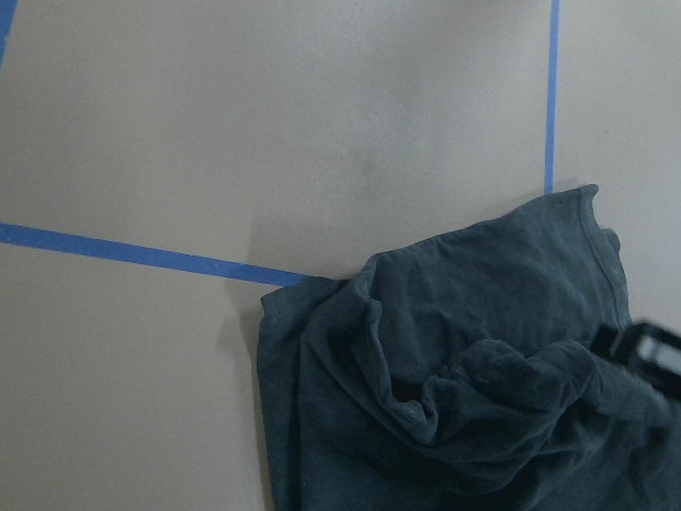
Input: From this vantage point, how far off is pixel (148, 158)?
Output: In camera coordinates, pixel (148, 158) has a depth of 28.9cm.
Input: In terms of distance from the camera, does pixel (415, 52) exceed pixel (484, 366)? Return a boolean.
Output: true
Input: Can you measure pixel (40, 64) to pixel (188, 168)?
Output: Straight-line distance, pixel (40, 64) to pixel (188, 168): 9.1cm.
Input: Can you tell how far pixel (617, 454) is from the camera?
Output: Relative to the camera, pixel (617, 454) sits at a depth of 41.2cm.
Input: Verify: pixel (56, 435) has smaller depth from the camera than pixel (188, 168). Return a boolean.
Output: true
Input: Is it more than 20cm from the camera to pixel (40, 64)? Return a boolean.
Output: true
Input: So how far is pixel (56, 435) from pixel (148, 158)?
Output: The Euclidean distance from pixel (56, 435) to pixel (148, 158) measures 15.3cm.
